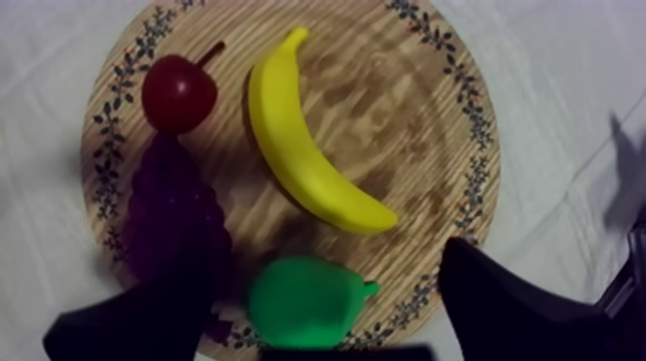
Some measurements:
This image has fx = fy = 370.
Would the pear near (303, 300) be farther from the viewpoint than point (529, 135)? True or false? Answer: False
Need to know if point (588, 90) is further from the camera than the round wooden board near (434, 126). True or false? Answer: True
For my depth test, please say which of the small red fruit near (177, 93) and point (425, 149) is the farther object. Answer: Point (425, 149)
Measure point (59, 278) to the round wooden board near (434, 126), straight line. No need to be exact. Answer: About 33 centimeters
